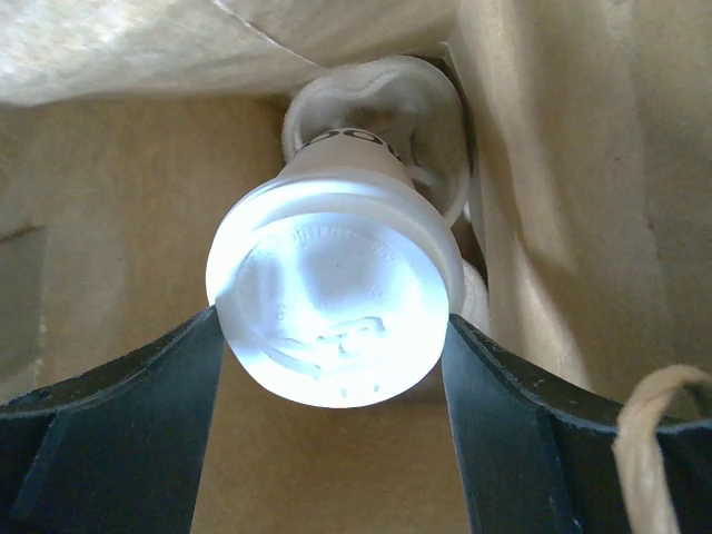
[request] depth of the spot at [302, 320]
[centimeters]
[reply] The spot at [302, 320] is at a depth of 14.2cm.
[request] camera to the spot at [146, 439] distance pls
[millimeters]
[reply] The estimated depth of the spot at [146, 439] from the camera is 89mm.
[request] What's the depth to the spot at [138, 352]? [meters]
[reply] In camera coordinates, the spot at [138, 352] has a depth of 0.102m.
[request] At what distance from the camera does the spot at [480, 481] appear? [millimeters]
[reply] In this image, the depth of the spot at [480, 481] is roughly 106mm.
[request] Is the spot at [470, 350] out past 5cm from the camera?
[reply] yes
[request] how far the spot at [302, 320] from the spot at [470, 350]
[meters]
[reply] The spot at [302, 320] and the spot at [470, 350] are 0.055m apart.
